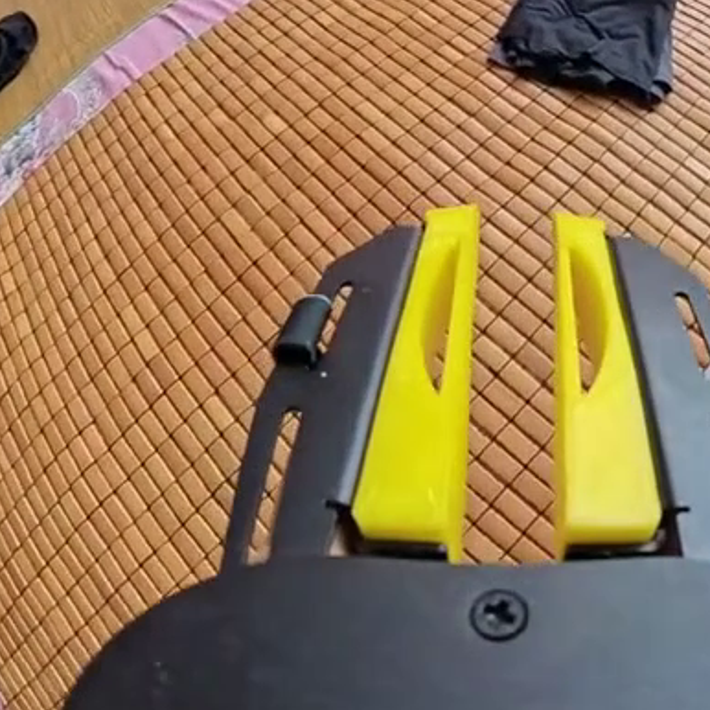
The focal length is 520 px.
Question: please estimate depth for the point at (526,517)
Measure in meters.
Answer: 0.531 m

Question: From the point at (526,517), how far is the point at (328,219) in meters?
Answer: 0.438 m

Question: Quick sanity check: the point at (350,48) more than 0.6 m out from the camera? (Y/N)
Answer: Y

